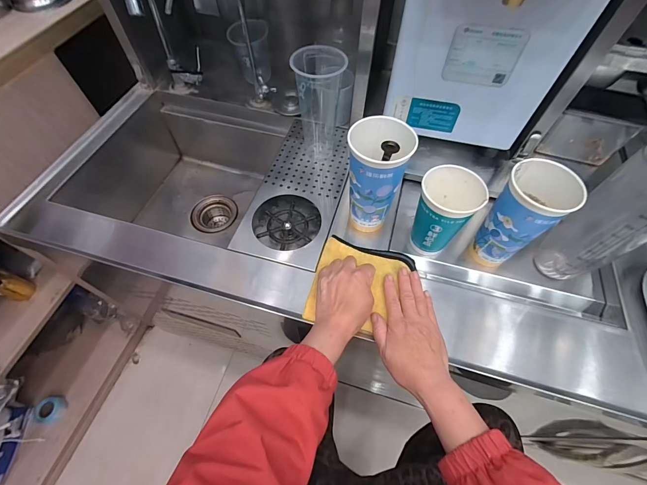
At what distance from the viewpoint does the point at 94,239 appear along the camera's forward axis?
2.669ft

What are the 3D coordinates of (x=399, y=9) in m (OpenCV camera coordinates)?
(0.109, -0.336, 0.442)

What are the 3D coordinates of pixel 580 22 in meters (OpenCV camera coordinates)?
(0.337, -0.289, 0.403)

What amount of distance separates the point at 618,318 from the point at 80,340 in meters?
1.429

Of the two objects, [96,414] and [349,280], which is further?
[96,414]

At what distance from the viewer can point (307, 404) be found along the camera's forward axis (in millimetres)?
293

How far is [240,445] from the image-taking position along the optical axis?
0.251m

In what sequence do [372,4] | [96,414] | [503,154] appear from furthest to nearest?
1. [96,414]
2. [503,154]
3. [372,4]

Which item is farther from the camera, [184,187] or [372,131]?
[184,187]

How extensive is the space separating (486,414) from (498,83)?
0.552 meters

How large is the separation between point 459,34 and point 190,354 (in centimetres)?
116.4

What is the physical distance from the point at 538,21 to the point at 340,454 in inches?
44.34

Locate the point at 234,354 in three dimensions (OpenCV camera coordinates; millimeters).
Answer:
(-320, 402, 1102)

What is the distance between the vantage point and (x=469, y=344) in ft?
2.857

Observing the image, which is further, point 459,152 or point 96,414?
point 96,414

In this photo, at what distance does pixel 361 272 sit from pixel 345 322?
7.1cm

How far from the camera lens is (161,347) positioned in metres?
1.079

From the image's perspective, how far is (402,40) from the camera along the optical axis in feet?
1.538

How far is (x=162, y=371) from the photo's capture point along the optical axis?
106.3 cm

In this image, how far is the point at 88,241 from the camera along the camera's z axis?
80.6 cm

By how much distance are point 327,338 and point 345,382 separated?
2.488 ft

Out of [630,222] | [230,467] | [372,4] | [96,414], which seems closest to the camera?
[230,467]

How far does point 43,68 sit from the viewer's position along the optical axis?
615 mm
